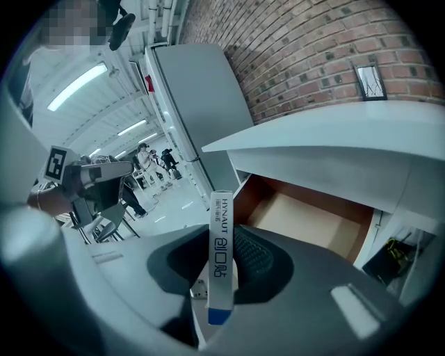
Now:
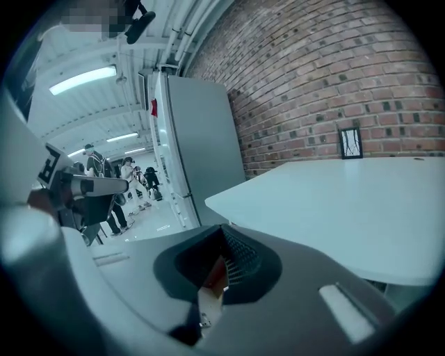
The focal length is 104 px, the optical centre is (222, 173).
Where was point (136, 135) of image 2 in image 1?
[145, 122]
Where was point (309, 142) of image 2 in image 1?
[323, 84]
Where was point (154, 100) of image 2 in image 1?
[147, 76]
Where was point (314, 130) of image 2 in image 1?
[326, 70]
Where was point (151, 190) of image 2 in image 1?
[170, 170]
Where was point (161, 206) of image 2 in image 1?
[182, 183]
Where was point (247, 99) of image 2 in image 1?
[246, 51]
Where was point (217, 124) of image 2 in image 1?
[217, 83]
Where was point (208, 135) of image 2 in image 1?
[209, 95]
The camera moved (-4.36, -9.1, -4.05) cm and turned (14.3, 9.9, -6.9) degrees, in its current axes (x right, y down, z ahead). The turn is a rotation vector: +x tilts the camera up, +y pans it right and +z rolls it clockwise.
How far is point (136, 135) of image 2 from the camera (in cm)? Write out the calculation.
Same point in image 1: (145, 122)
Lens distortion: too large to triangulate
Depth ≈ 310.9 cm
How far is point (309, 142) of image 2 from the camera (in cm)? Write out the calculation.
Same point in image 1: (323, 84)
Lens distortion: too large to triangulate
Depth ≈ 48.4 cm
